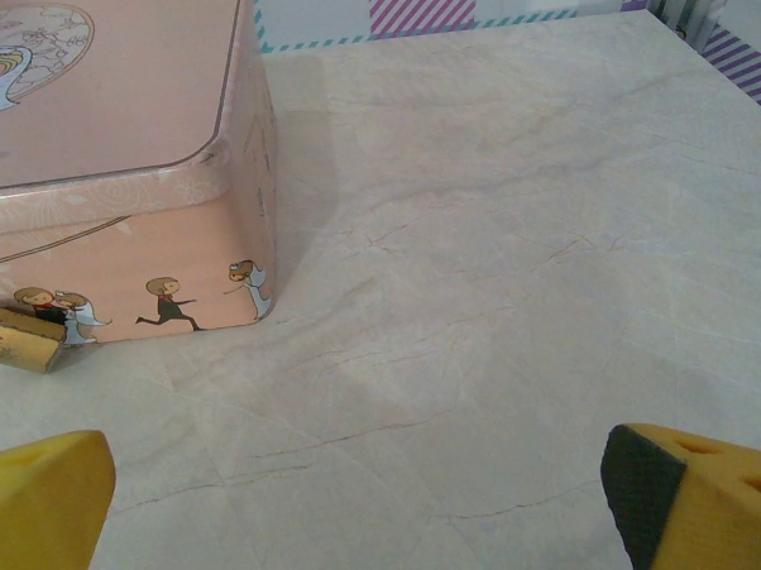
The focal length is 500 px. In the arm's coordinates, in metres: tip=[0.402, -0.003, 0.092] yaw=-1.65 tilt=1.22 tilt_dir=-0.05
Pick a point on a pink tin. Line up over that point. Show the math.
Pink tin: at (113, 120)
Spot straight below the gripper: (376, 564)
Gap right in the image ≈ -0.085 m
Gap up in the image ≈ 0.118 m
Image right, in the arm's axes = (cos(yaw), sin(yaw)) = (cos(-1.65), sin(-1.65)) = (-0.079, -0.997)
Image up, in the arm's axes = (-sin(yaw), cos(yaw)) = (0.997, -0.079)
Move = gap right × image right + gap up × image up = -0.085 × (-0.079, -0.997) + 0.118 × (0.997, -0.079) = (0.124, 0.075) m
New position = tip + move = (0.402, -0.003) + (0.124, 0.075) = (0.526, 0.072) m
Length of the move = √(0.124² + 0.075²) = 0.145 m
Lined up already (within 0.02 m)? 0.145 ≥ 0.02, so no
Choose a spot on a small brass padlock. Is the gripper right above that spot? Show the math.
Small brass padlock: at (6, 336)
Spot straight below the gripper: (376, 564)
Gap right in the image ≈ -0.136 m
Gap up in the image ≈ 0.070 m
Image right, in the arm's axes = (cos(yaw), sin(yaw)) = (cos(-1.65), sin(-1.65)) = (-0.079, -0.997)
Image up, in the arm's axes = (-sin(yaw), cos(yaw)) = (0.997, -0.079)
Move = gap right × image right + gap up × image up = -0.136 × (-0.079, -0.997) + 0.070 × (0.997, -0.079) = (0.081, 0.130) m
New position = tip + move = (0.402, -0.003) + (0.081, 0.130) = (0.483, 0.127) m
Length of the move = √(0.081² + 0.130²) = 0.153 m
Lined up (within 0.02 m)? 0.153 ≥ 0.02, so no
